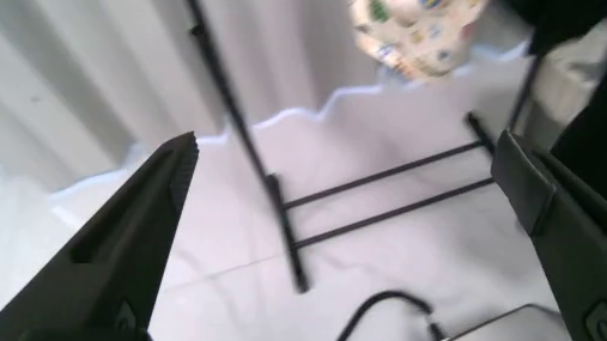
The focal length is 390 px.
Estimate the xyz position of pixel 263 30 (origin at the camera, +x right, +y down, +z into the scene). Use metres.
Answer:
(-0.120, -0.429, 1.181)

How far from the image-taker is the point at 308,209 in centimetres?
123.4

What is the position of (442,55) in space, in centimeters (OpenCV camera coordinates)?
(23.4, -19.4, 64.2)

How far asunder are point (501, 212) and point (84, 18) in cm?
128.1

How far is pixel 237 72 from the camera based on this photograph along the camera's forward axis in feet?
4.25

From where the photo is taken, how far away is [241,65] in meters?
1.27

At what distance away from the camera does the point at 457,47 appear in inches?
24.04

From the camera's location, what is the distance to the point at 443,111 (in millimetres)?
1378

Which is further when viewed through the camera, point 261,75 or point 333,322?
point 261,75

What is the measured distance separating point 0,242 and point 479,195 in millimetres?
1534

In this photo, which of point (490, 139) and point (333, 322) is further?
point (490, 139)

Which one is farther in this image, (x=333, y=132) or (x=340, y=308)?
(x=333, y=132)

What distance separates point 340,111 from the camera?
1432 mm

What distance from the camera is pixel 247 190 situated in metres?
1.29

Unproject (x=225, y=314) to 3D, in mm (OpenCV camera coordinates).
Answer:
(-210, 389, 1080)

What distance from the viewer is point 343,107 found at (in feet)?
4.73

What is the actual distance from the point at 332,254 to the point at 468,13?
2.513 feet

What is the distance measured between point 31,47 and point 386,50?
0.92 metres

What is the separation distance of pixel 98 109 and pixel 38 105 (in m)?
0.16

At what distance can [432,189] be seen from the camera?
122.2 centimetres

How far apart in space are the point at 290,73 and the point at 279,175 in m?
0.35
